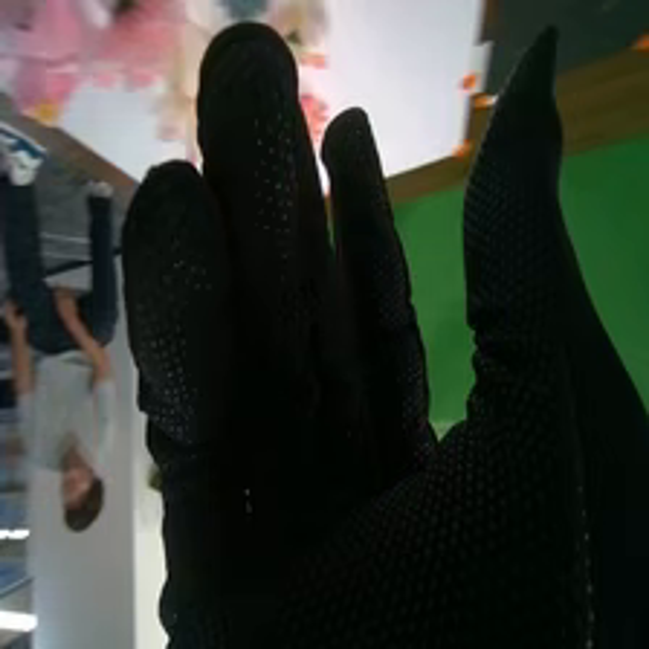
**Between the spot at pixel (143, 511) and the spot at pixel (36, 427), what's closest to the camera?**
The spot at pixel (36, 427)

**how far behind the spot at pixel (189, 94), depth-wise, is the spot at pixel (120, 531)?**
Around 255 centimeters

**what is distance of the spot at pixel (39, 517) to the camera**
Around 292 centimeters

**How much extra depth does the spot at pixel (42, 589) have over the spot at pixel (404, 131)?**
Around 255 centimeters

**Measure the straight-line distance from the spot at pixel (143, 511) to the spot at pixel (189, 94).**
Around 320 centimeters

